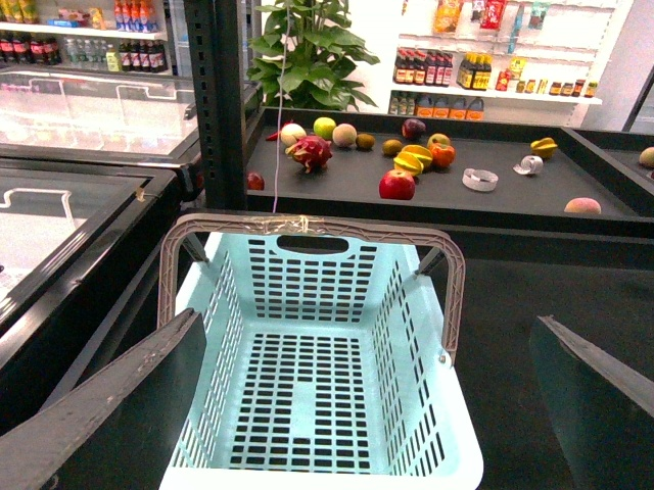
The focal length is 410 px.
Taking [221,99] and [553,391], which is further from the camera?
[221,99]

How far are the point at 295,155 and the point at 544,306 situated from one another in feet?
2.521

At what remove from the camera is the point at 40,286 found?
0.516 metres

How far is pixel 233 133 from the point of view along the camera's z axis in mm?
826

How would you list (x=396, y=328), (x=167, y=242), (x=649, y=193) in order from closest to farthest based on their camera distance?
(x=167, y=242) → (x=396, y=328) → (x=649, y=193)

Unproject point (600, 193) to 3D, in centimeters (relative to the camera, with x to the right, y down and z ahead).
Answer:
(86.7, -18.1, 127.9)

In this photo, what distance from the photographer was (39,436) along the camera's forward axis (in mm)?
60

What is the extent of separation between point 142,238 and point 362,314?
40.1 cm

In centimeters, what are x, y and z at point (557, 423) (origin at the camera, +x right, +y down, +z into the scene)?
(5.2, 3.9, 9.2)

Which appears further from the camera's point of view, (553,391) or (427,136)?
(427,136)

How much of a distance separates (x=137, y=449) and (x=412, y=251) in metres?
0.526

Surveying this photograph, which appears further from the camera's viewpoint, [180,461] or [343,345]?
[343,345]

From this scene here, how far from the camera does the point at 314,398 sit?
0.586m

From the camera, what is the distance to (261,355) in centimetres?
64.7

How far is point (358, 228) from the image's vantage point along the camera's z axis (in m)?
0.382

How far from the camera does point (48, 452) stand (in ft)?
0.189

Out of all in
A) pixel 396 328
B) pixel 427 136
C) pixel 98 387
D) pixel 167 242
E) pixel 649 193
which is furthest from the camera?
pixel 427 136

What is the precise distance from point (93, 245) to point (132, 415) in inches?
24.68

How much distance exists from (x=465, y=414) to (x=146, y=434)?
0.347 metres

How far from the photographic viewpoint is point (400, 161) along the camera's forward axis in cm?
129.1

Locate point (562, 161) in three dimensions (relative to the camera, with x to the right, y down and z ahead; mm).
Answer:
(875, -329, 1499)

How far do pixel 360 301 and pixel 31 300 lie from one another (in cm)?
46.0

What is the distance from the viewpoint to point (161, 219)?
0.779 m
